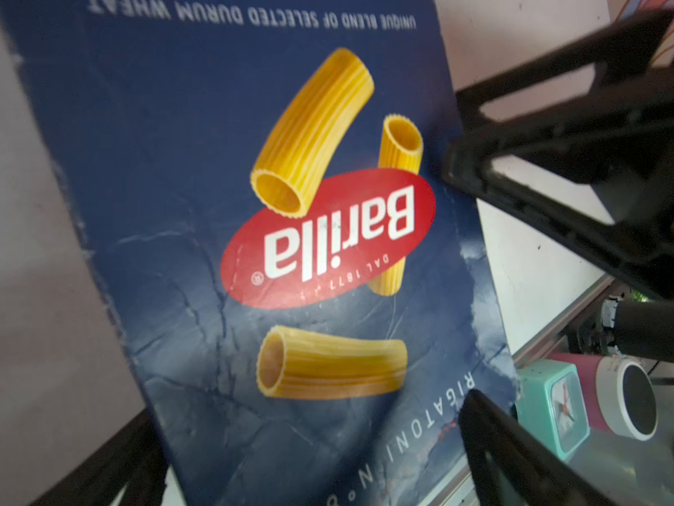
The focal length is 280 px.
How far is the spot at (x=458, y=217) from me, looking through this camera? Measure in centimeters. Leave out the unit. 12
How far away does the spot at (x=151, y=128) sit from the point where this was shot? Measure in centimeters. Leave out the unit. 6
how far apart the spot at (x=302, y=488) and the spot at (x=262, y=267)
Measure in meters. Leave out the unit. 0.06
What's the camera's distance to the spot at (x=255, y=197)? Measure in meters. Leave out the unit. 0.08
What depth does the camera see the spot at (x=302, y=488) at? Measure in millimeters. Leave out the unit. 83
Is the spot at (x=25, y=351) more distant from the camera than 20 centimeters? no
